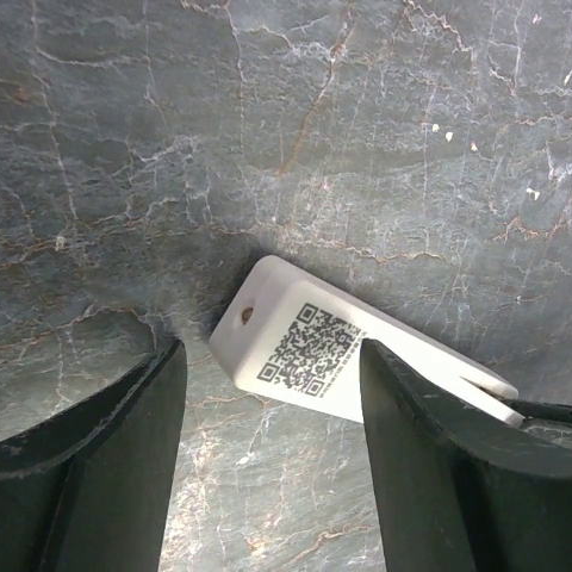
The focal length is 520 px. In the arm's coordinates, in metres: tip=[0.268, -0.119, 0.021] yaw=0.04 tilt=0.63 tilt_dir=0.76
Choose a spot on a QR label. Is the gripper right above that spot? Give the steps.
QR label: at (312, 352)
Going straight down, the gripper lands at: (270, 351)
Gap right in the image ≈ 0.011 m
Gap up in the image ≈ 0.001 m
Image right, in the arm's axes = (cos(yaw), sin(yaw)) = (cos(0.04), sin(0.04)) = (0.999, 0.040)
Image up, in the arm's axes = (-sin(yaw), cos(yaw)) = (-0.040, 0.999)
Move = gap right × image right + gap up × image up = 0.011 × (0.999, 0.040) + 0.001 × (-0.040, 0.999) = (0.011, 0.001) m
New position = tip + move = (0.268, -0.119) + (0.011, 0.001) = (0.279, -0.118) m
Distance to move = √(0.011² + 0.001²) = 0.011 m
Lined up (within 0.02 m)? 0.011 < 0.02, so yes
